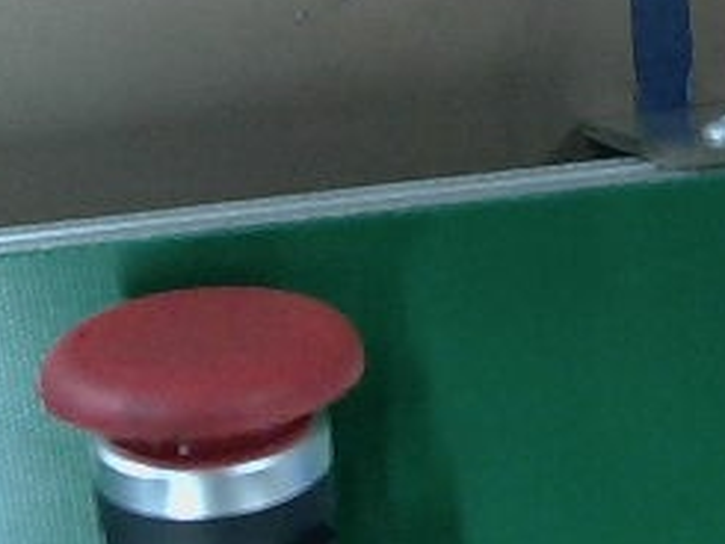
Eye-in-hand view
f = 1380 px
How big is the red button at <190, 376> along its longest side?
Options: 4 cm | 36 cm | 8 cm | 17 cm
4 cm
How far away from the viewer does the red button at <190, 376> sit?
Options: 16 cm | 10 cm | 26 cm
16 cm
